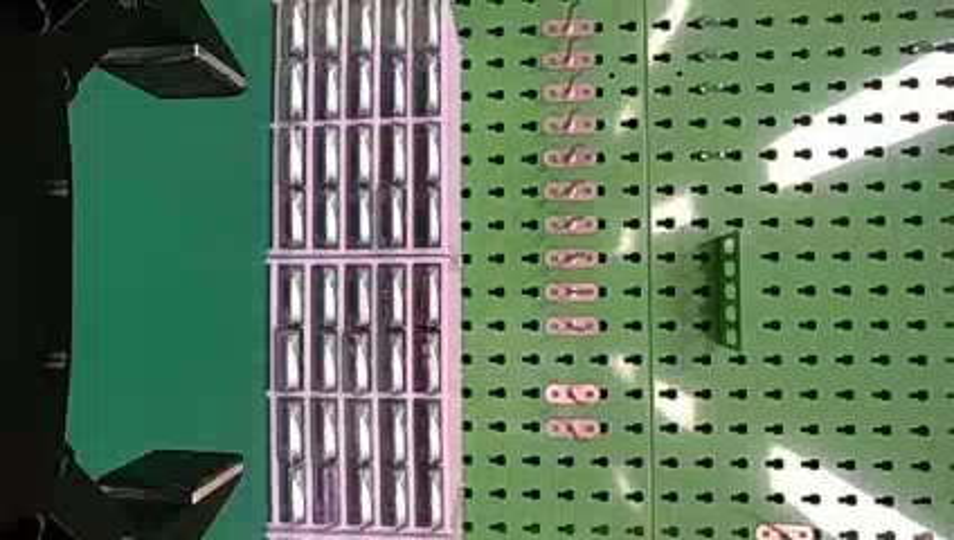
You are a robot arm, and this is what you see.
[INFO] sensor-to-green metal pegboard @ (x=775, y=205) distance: 697 millimeters.
